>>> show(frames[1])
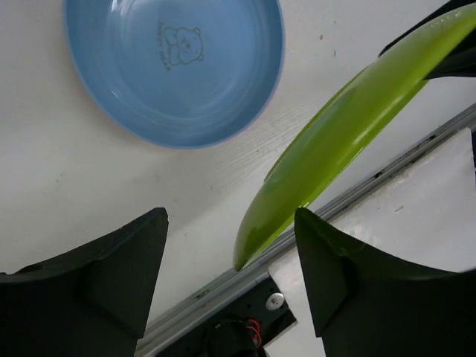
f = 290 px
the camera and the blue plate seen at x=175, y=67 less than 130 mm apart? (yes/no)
no
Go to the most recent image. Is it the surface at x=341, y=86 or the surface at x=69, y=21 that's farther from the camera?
Farther: the surface at x=341, y=86
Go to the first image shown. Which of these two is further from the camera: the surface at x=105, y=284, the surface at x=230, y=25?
The surface at x=230, y=25 lies farther out.
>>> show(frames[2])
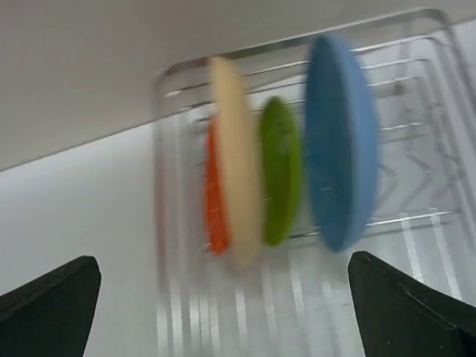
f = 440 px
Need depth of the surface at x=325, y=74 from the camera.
That's 390 mm.
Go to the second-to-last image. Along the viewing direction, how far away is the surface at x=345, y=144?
111 mm.
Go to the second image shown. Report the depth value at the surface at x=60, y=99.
Somewhere near 532 mm.
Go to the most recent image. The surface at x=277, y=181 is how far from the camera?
The camera is 404 mm from the surface at x=277, y=181.
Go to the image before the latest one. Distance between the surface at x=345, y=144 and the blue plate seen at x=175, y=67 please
That's roughly 223 mm.
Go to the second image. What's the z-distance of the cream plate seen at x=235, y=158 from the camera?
About 316 mm from the camera.
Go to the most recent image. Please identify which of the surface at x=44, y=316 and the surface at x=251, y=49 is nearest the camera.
The surface at x=44, y=316 is closer.
